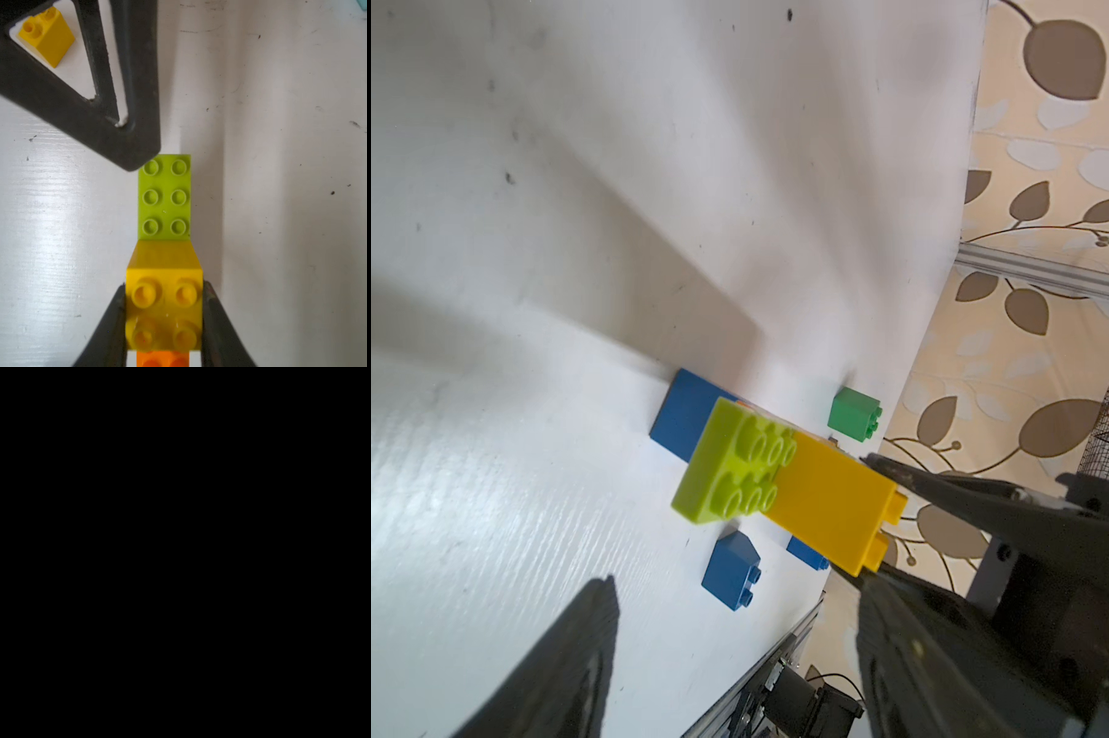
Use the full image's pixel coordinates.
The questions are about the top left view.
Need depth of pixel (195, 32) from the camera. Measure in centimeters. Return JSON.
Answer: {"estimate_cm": 18.5}
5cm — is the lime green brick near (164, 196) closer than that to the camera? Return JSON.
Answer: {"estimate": false}
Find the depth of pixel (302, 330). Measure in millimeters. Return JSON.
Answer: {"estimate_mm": 208}
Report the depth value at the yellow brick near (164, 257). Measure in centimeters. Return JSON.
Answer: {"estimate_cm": 9.5}
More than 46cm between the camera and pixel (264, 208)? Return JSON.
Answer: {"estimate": false}
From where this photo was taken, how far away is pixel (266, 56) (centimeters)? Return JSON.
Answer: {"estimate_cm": 19.7}
